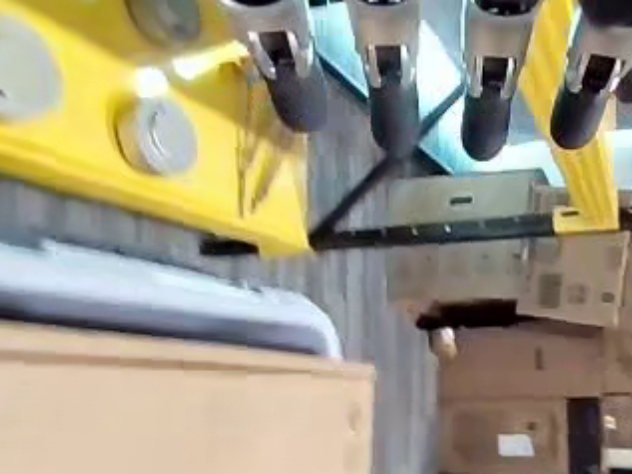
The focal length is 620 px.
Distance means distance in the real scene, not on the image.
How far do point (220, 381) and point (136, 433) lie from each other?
0.059m

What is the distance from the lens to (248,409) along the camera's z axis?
0.337m

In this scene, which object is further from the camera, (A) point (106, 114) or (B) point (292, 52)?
(A) point (106, 114)

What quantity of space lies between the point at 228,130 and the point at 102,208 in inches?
9.06

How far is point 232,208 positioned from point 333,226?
0.512 ft

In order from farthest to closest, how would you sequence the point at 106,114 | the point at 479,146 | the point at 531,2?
the point at 106,114, the point at 479,146, the point at 531,2

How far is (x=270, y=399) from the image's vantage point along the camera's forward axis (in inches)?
13.99

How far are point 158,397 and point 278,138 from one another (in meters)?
0.693

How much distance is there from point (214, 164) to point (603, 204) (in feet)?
1.572

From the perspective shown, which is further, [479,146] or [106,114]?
[106,114]

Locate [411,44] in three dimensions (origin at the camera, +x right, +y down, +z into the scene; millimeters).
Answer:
(22, -43, 146)

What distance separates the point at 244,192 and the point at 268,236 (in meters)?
0.074

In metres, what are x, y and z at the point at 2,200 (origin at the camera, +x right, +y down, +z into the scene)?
(-0.361, -0.037, 0.856)

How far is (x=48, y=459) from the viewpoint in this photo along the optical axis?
0.233 meters

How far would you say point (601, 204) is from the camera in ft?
2.076

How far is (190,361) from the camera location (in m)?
0.302

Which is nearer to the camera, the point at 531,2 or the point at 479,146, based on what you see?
the point at 531,2

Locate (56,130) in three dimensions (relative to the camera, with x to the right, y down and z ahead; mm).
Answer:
(-227, -92, 650)

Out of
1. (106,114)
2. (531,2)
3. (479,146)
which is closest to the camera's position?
(531,2)

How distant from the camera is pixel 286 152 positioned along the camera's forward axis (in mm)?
951

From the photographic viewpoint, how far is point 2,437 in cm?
22.3

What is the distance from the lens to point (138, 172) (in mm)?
726

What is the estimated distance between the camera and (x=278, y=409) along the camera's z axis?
0.362m
